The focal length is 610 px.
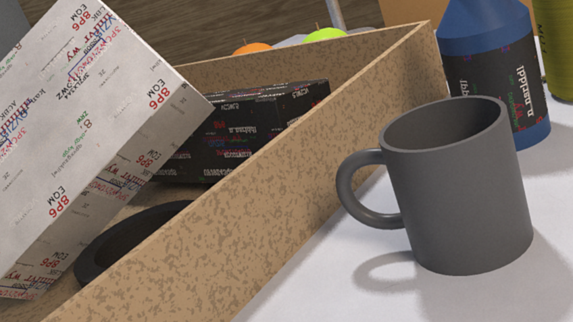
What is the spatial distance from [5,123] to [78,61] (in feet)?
0.24

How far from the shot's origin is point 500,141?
1.005 feet

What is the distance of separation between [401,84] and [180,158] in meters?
0.21

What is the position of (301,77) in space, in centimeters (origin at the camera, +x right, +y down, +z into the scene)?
(1.7, -9.4, 68.1)

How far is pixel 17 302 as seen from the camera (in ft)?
1.59

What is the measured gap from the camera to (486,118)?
34.7cm

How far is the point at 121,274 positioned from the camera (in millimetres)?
310

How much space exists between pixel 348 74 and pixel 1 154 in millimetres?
346

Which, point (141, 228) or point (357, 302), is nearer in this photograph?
point (357, 302)

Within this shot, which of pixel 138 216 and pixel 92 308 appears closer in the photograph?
pixel 92 308

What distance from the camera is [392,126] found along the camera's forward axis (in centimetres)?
35.4

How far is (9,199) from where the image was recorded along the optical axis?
0.44 m

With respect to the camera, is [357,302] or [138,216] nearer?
[357,302]

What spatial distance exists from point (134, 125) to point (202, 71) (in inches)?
14.03

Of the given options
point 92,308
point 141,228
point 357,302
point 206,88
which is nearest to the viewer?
point 92,308

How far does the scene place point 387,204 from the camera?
0.43 meters

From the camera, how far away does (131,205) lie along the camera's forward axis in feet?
1.96

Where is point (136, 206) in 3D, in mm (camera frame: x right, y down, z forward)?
(-146, 44, 591)

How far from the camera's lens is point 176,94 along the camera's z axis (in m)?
0.43

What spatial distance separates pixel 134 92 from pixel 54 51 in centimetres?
8.6

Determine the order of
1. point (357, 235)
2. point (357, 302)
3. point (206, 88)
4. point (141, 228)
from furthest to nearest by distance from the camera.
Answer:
1. point (206, 88)
2. point (141, 228)
3. point (357, 235)
4. point (357, 302)

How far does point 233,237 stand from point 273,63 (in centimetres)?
36.3

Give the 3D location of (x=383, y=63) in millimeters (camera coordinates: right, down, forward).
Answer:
(80, -80, 500)
